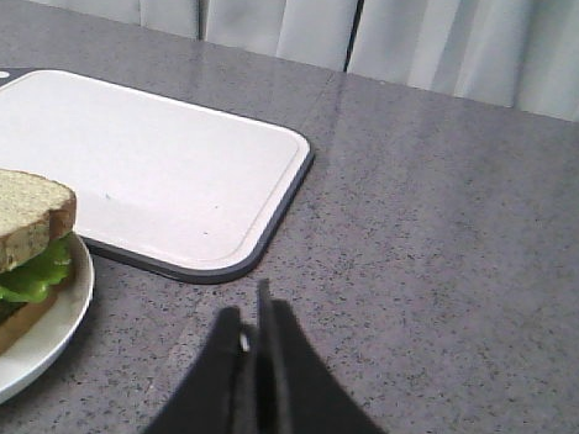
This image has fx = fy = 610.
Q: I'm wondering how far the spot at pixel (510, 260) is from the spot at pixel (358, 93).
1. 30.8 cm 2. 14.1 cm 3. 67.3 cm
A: 1
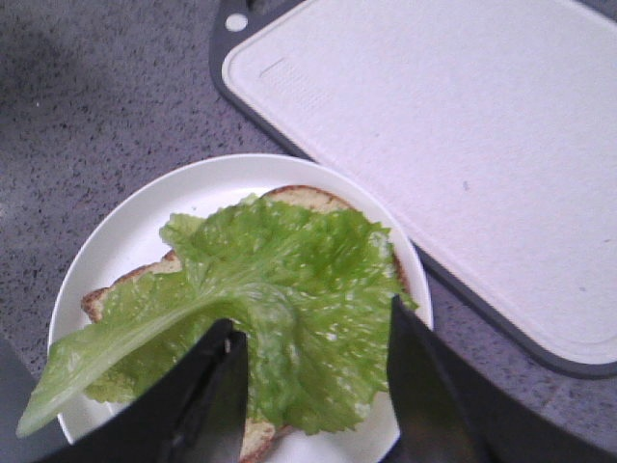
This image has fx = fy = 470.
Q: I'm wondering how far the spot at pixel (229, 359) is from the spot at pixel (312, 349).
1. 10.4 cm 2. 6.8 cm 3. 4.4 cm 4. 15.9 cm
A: 1
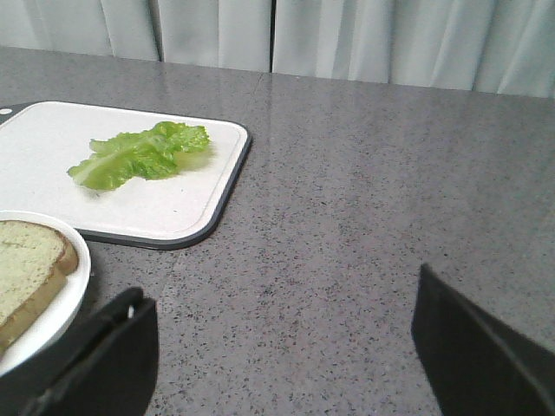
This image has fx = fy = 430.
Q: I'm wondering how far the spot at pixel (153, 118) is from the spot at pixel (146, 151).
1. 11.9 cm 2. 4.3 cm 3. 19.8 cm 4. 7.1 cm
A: 1
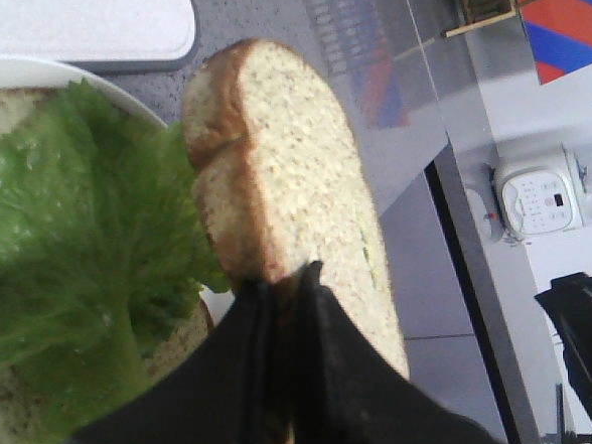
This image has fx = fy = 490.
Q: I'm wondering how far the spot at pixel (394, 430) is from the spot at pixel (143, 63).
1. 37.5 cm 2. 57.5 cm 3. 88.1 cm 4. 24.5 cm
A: 4
